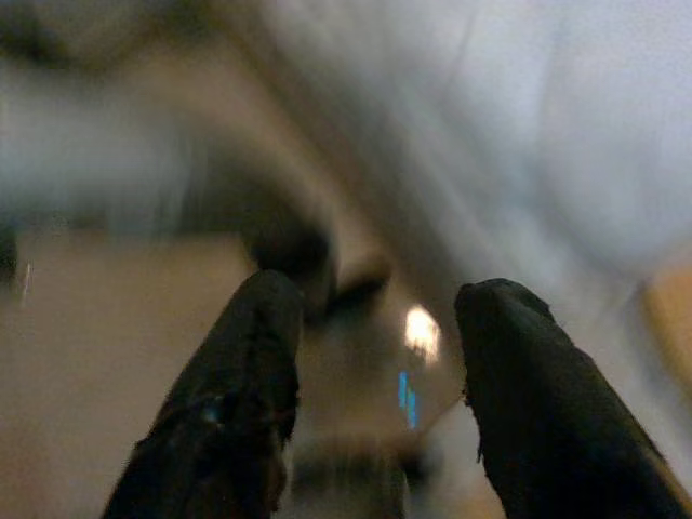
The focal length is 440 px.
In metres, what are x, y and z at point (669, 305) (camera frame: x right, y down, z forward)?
(0.133, 0.019, 0.178)

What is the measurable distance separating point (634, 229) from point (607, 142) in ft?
0.125

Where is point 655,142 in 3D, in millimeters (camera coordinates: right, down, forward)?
(123, -46, 172)

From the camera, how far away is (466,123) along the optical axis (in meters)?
0.228

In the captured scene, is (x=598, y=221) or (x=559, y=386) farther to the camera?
(x=598, y=221)

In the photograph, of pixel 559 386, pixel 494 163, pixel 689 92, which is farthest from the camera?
pixel 494 163

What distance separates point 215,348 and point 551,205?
0.606 ft

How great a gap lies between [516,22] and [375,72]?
0.090m

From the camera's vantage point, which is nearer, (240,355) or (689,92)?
(240,355)

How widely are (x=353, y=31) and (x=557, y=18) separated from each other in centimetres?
12.6

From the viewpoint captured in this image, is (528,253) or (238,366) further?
(528,253)

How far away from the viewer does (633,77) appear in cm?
18.0

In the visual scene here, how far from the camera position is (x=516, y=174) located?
21.6 cm

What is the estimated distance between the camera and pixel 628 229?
0.182m

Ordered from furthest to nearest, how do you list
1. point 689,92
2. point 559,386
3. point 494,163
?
point 494,163
point 689,92
point 559,386

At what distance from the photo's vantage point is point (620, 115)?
0.181 metres

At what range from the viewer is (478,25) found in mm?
220

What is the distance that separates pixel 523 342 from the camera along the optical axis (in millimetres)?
72

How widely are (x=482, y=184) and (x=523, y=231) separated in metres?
0.033

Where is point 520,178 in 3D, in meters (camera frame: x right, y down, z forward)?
(0.086, -0.039, 0.214)

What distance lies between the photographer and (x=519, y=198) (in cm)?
21.9

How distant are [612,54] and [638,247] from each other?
0.082m

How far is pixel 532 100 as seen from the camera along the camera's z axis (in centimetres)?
20.4
